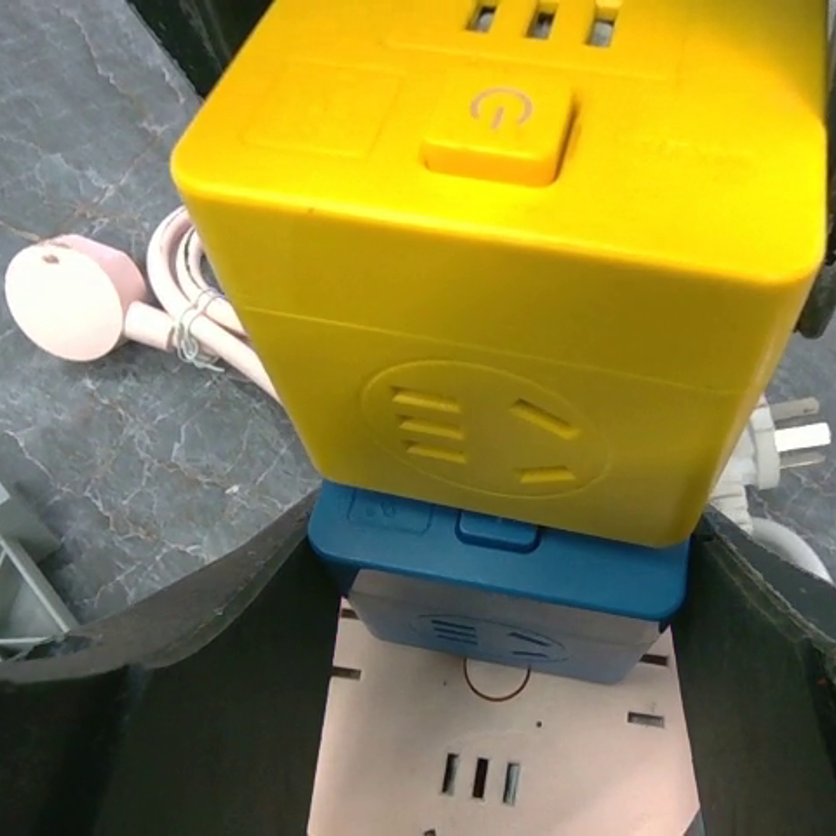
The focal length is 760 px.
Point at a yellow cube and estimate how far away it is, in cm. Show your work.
Position in the image: (498, 182)
Opposite edges: (216, 272), (814, 272)
Span in the image = 814 - 216 = 598 px
Physical span ≈ 5.4 cm
Distance from the camera = focal length * physical span / span in the image = 760 * 5.4 / 598 = 6.9 cm
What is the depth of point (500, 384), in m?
0.08
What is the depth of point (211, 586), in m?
0.10
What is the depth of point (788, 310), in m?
0.06
